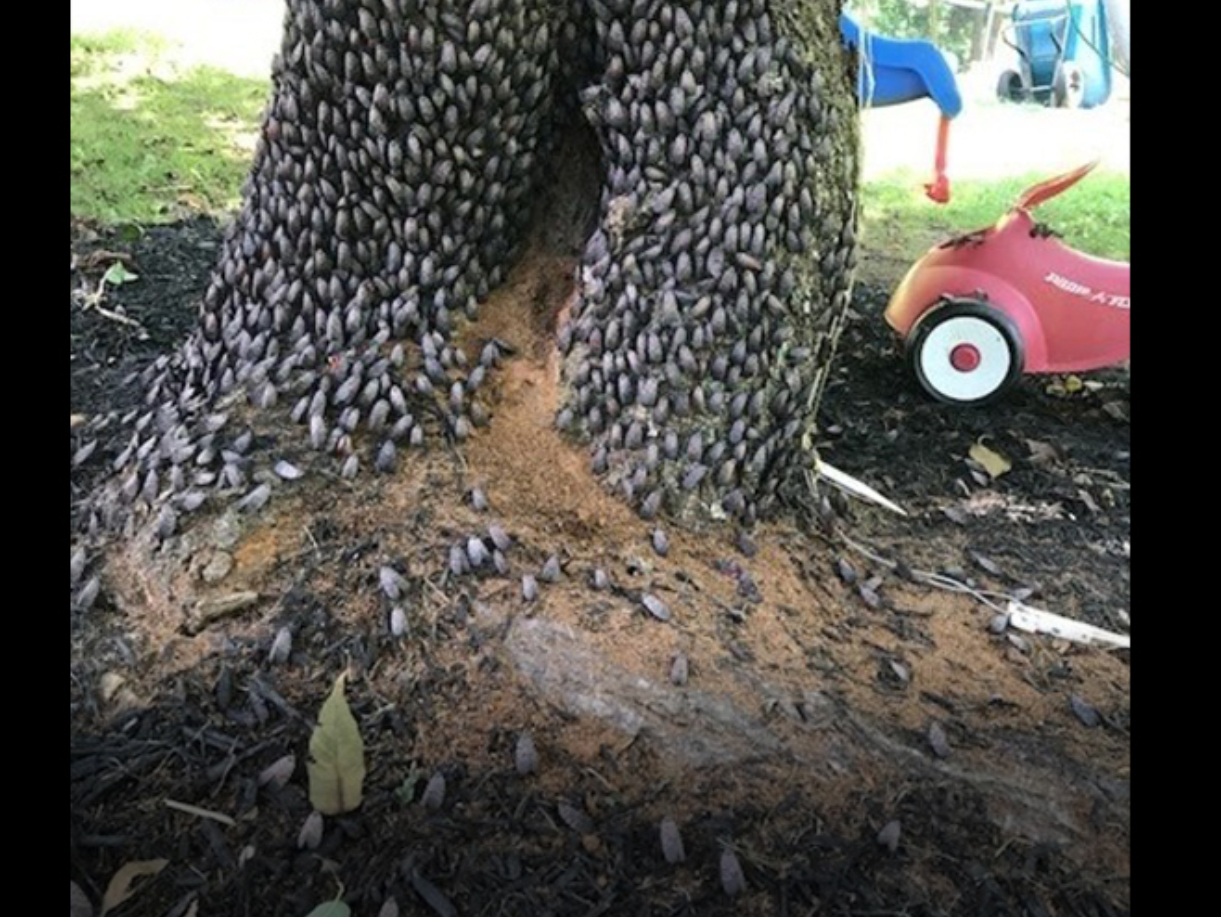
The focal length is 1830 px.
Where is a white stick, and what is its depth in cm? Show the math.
Pixel: (1062, 626)
Endpoints: (1006, 611), (1127, 645)
Span in the image = sqrt((1127 - 1006)^2 + (645 - 611)^2) = 126 px
Real span ≈ 10.2 cm
Distance from the camera = focal length * real span / span in the image = 1830 * 10.2 / 126 = 148.1 cm
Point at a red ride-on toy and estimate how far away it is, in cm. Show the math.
Pixel: (1010, 305)
Endpoints: (904, 338), (1127, 270)
Span in the image = sqrt((1127 - 904)^2 + (338 - 270)^2) = 233 px
Real span ≈ 23.5 cm
Distance from the camera = focal length * real span / span in the image = 1830 * 23.5 / 233 = 184.6 cm
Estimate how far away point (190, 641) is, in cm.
137.0
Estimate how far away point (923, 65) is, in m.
1.643
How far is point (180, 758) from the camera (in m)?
1.308
